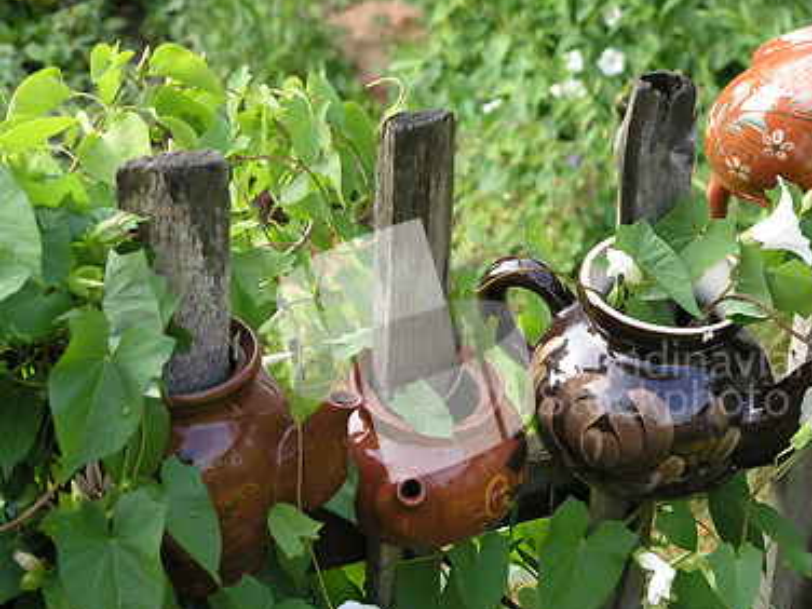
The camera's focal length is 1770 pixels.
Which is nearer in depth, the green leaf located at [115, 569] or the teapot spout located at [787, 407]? the green leaf
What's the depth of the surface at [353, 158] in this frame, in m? ~1.168 m
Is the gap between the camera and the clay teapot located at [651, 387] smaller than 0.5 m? no
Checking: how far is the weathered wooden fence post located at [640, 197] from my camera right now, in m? ~1.158 m
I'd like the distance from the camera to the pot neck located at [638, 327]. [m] ~1.131 m
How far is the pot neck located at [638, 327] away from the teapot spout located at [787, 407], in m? ~0.114 m
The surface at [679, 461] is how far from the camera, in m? ~1.156 m
